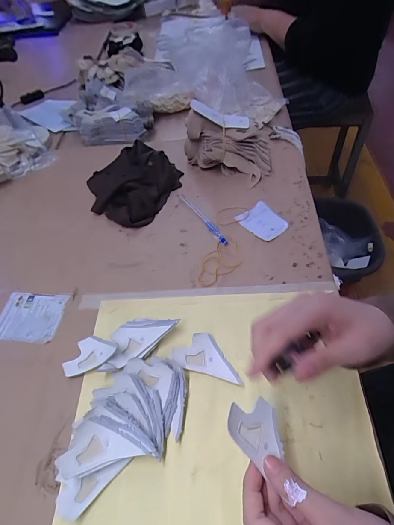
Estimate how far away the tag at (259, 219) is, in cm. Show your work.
Edge pixels: (235, 217), (288, 226)
Physical size across the view ≈ 8.4 cm
Size in the image = √((288 - 235)² + (226 - 217)²) = 54 px
Focal length ≈ 310 px
Depth = focal length × physical size / size in the image = 310 × 8.4 / 54 = 48.2 cm
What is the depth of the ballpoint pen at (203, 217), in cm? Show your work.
Edge pixels: (182, 195), (226, 245)
Physical size across the view ≈ 10.6 cm
Size in the image = √((226 - 182)² + (245 - 195)²) = 67 px
Depth = focal length × physical size / size in the image = 310 × 10.6 / 67 = 49.0 cm
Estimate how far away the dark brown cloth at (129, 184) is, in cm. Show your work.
Edge pixels: (163, 151), (108, 219)
Physical size across the view ≈ 15.1 cm
Size in the image = √((163 - 108)² + (219 - 151)²) = 87 px
Depth = focal length × physical size / size in the image = 310 × 15.1 / 87 = 53.8 cm
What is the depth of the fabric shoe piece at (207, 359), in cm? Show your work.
Edge pixels: (200, 333), (238, 385)
Physical size across the view ≈ 7.6 cm
Size in the image = √((238 - 200)² + (385 - 333)²) = 64 px
Depth = focal length × physical size / size in the image = 310 × 7.6 / 64 = 36.8 cm
